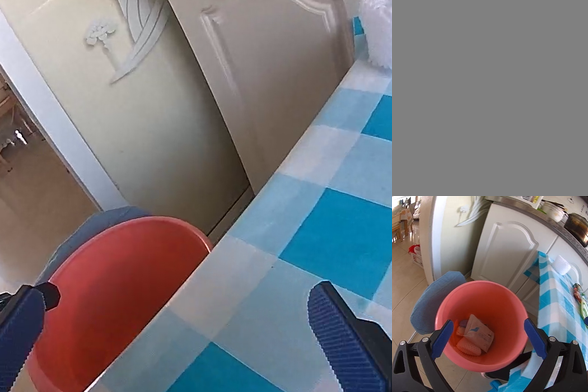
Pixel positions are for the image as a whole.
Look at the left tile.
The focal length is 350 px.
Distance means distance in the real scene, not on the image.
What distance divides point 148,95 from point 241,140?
23.0 cm

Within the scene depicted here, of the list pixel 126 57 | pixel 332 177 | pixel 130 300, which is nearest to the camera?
pixel 332 177

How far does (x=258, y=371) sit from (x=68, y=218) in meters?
1.470

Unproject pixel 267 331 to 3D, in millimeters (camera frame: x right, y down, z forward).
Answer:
(34, 64, 152)

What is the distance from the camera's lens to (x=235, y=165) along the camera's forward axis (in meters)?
0.963

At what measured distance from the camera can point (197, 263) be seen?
367 mm

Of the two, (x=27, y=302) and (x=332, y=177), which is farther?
(x=332, y=177)

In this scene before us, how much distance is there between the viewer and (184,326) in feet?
0.563

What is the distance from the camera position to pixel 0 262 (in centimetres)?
147.3

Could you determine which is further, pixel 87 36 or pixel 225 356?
pixel 87 36

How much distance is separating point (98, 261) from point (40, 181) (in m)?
1.714

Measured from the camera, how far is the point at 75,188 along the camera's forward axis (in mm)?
1643

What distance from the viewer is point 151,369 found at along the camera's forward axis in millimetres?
159

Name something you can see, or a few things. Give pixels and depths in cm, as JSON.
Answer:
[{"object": "bucket", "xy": [116, 287], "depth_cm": 42.3}, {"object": "blue-checked tablecloth", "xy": [390, 226], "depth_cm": 16.2}, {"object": "doorway", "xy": [0, 126], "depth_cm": 228.6}]

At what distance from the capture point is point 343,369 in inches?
3.26

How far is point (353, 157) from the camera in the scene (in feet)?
0.679

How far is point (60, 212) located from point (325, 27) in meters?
1.428

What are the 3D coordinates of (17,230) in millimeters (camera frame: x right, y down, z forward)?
(-915, 183, 1601)
